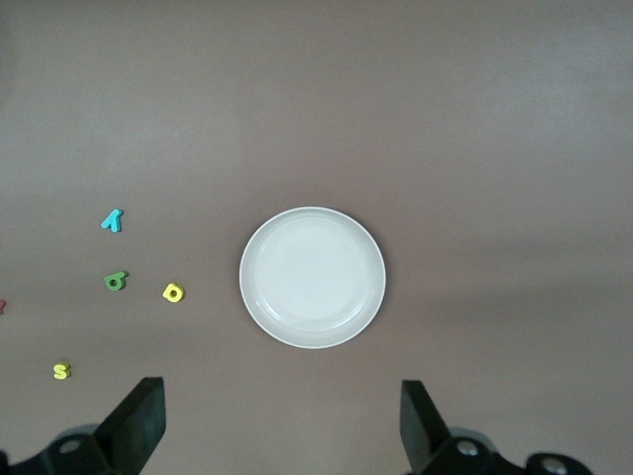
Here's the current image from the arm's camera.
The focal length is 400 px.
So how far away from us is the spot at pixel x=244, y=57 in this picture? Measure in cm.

52.7 centimeters

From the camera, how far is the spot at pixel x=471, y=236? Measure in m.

0.549 meters

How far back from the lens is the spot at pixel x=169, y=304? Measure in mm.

587 millimeters

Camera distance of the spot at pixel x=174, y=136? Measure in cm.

54.7 centimeters

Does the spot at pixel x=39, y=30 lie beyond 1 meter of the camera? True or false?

false

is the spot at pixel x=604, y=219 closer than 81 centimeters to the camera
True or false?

true

